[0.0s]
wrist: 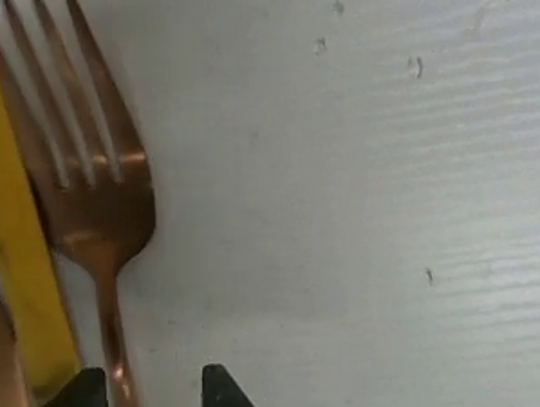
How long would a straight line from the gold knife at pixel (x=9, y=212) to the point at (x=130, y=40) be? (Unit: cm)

Approx. 4.7 centimetres

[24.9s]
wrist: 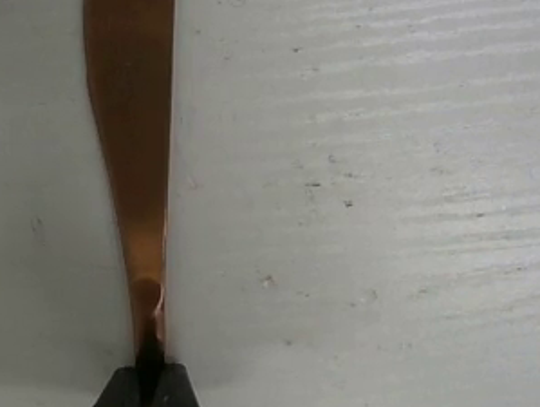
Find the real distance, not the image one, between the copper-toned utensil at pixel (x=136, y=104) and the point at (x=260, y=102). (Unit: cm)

Approx. 2.2 centimetres

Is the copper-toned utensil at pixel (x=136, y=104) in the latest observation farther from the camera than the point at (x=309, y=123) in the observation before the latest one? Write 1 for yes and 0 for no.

0

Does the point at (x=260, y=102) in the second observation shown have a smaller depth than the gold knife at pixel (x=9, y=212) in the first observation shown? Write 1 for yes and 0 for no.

1

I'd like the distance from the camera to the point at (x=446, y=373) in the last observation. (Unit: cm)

Approx. 15.2 centimetres

